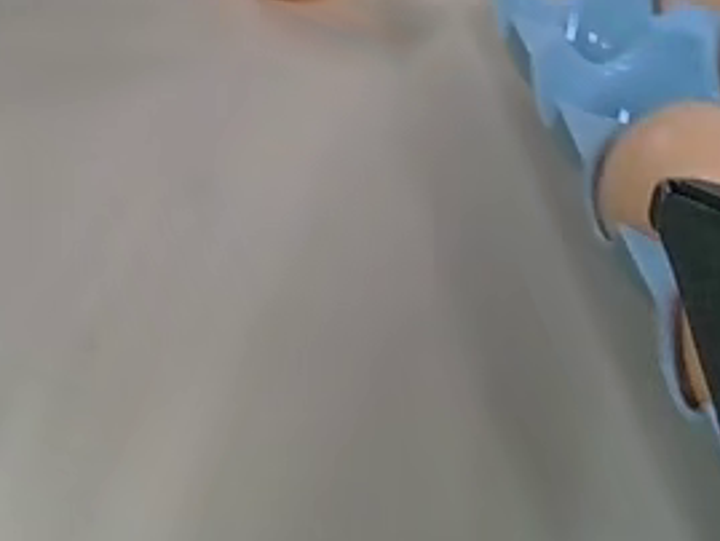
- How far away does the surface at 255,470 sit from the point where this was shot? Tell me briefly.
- Its depth is about 21.8 centimeters.
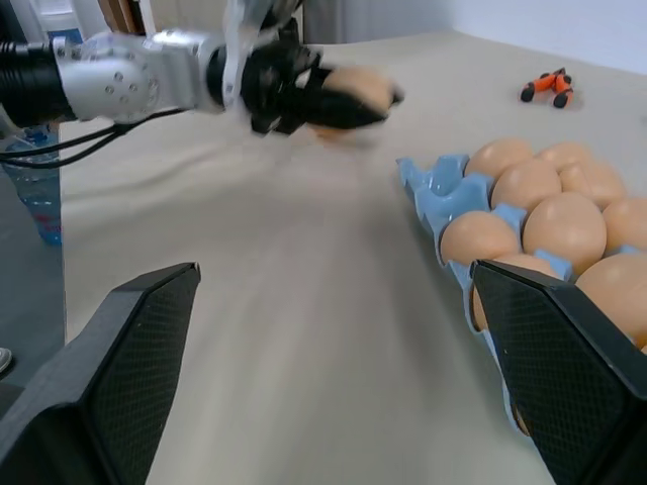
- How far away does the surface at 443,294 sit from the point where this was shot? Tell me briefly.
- Its depth is about 23.9 centimeters.
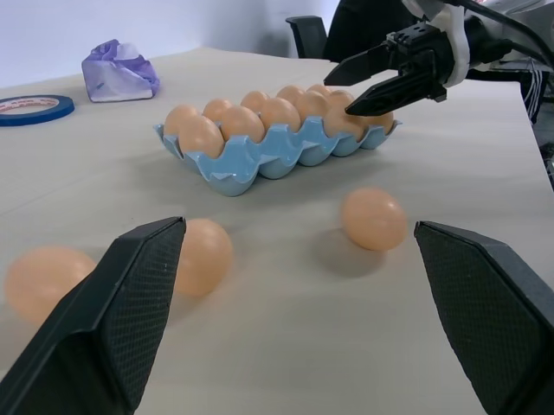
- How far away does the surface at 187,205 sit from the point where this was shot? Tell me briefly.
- Its depth is about 28.3 centimeters.
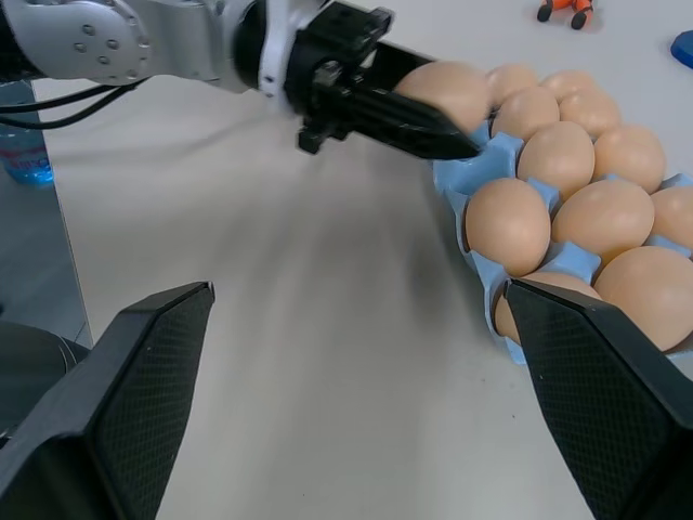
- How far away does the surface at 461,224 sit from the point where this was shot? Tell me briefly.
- Its depth is about 22.1 centimeters.
